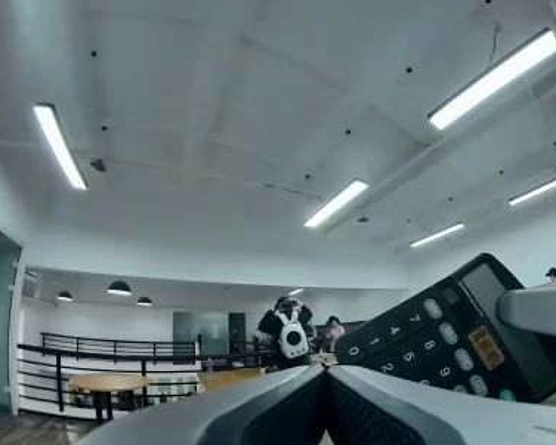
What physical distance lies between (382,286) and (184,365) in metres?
6.473

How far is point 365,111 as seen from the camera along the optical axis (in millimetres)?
2415

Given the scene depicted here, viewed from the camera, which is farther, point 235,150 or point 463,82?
point 235,150

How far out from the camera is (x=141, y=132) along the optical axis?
2.736 m

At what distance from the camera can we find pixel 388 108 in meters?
2.317

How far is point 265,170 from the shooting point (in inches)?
136.06

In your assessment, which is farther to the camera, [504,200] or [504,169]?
[504,200]

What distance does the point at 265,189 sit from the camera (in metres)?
3.852

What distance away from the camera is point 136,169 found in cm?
331.9

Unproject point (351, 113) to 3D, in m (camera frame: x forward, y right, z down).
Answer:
(2.467, 0.816, -1.324)

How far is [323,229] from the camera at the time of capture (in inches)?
189.05

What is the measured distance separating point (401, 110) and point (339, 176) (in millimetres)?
1396

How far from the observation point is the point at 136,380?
2.116 meters

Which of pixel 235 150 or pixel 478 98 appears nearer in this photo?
pixel 478 98

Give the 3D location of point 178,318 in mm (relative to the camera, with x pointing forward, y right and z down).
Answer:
(7216, -3583, 3214)

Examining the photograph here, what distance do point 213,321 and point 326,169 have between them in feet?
22.335

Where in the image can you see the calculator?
[453, 334]

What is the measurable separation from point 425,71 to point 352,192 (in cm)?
155.4
